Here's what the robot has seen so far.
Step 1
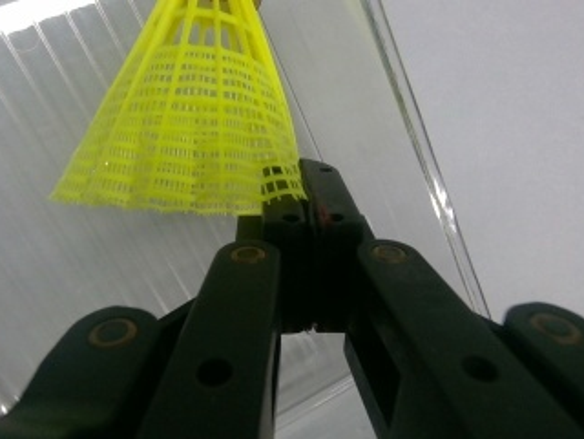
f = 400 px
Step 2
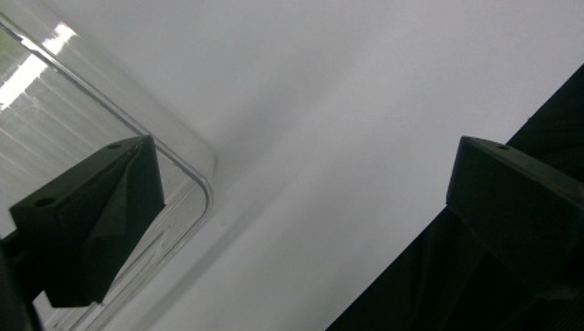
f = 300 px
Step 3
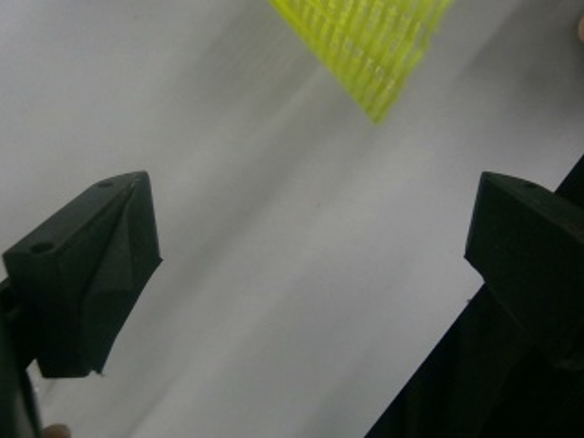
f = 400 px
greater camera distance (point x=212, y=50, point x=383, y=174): point x=383, y=174
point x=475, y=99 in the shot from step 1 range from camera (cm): 18
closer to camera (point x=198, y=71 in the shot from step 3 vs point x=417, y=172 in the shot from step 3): point x=198, y=71 in the shot from step 3
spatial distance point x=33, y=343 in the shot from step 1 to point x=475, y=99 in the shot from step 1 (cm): 21
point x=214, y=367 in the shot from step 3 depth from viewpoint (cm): 18
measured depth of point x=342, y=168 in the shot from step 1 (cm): 16
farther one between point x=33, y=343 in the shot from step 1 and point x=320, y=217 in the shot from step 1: point x=33, y=343 in the shot from step 1
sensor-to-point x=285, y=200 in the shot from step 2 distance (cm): 19
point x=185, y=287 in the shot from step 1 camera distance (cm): 16
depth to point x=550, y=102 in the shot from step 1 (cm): 19
